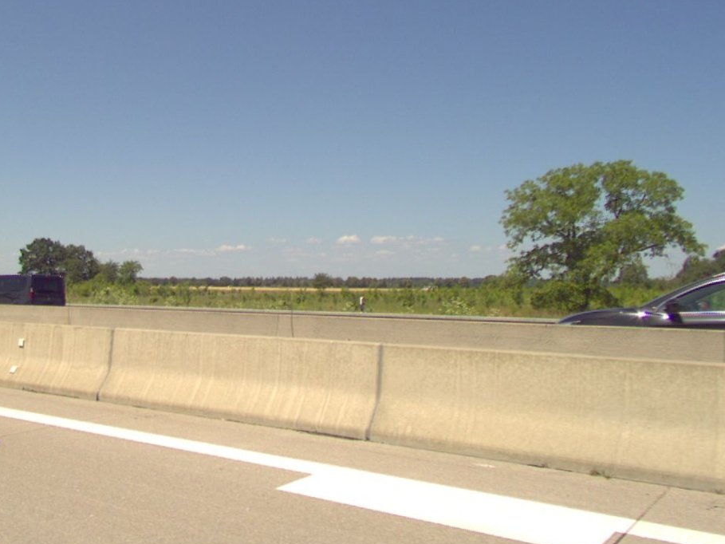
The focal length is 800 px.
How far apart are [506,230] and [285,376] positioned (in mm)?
56432

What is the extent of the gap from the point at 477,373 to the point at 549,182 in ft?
183

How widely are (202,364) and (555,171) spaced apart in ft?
181

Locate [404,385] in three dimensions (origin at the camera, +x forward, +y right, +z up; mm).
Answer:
(7145, 335, -955)

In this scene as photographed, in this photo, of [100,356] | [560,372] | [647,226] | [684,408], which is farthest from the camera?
[647,226]

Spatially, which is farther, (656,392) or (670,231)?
(670,231)

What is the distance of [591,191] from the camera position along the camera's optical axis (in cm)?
5916

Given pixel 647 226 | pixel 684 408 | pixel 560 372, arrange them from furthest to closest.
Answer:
pixel 647 226, pixel 560 372, pixel 684 408

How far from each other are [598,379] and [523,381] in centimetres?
55

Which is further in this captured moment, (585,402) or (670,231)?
(670,231)

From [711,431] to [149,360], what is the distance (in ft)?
17.5

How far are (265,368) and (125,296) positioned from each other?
33.5m

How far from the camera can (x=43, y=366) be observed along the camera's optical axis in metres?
9.43

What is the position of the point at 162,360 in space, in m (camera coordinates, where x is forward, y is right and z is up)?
(8.53, -2.19, -0.96)

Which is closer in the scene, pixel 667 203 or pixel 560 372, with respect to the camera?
pixel 560 372

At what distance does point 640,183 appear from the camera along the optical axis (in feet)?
192

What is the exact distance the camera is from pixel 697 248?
58.8m

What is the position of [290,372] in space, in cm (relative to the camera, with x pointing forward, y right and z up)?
(775, -70, -95)

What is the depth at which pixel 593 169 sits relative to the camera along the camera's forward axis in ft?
202

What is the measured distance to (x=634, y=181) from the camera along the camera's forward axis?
57.5m

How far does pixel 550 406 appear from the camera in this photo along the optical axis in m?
6.56

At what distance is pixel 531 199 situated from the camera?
60.9 meters

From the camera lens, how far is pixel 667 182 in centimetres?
5814
